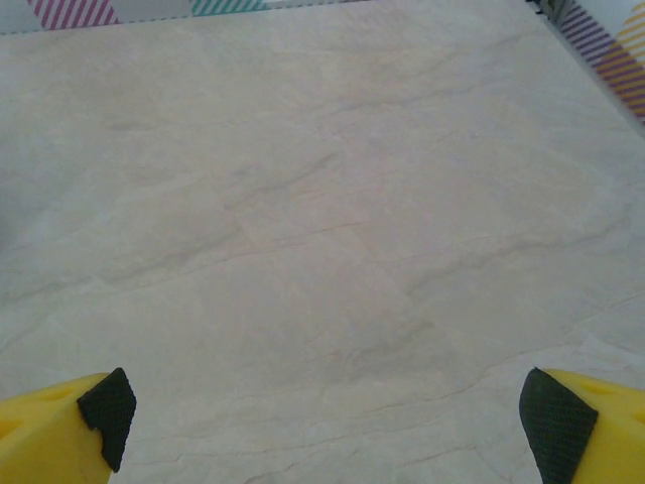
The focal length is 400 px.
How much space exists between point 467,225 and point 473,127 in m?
0.102

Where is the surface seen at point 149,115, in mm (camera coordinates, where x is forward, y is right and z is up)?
(346, -148, 113)

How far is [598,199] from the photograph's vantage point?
27.3cm

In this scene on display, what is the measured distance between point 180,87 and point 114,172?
0.114m

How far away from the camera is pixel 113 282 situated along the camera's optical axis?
0.822 feet

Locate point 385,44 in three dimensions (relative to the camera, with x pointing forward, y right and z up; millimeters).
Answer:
(396, 68, 200)

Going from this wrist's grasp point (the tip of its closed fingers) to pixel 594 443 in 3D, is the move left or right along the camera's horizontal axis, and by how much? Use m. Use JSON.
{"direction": "right", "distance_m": 0.048}

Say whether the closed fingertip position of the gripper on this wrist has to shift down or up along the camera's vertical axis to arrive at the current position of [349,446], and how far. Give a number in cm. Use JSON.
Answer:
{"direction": "down", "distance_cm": 6.4}

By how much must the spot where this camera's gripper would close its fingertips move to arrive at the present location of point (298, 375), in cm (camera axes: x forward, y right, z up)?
(12.0, -1.2, -3.6)

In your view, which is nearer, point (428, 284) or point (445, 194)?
point (428, 284)

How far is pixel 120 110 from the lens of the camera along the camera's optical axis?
35.2 centimetres

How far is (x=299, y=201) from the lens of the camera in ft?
0.928

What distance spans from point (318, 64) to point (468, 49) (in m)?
0.147

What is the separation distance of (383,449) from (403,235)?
0.129 meters

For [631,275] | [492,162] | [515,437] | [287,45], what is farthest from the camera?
[287,45]

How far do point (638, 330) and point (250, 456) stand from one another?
0.221m

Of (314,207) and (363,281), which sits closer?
(363,281)

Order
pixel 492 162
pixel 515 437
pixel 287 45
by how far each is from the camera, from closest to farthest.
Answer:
1. pixel 515 437
2. pixel 492 162
3. pixel 287 45

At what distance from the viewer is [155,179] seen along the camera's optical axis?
0.986ft

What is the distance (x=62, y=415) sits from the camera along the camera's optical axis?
0.072 meters

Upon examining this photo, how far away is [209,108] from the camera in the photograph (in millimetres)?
348

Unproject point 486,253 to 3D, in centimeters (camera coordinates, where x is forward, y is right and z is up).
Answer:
(25.2, 10.8, -0.7)

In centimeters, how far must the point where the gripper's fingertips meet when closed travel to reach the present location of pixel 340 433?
11.9

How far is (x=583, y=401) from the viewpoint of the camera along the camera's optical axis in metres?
0.072

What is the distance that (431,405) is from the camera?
0.661 ft

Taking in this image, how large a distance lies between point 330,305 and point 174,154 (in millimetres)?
181
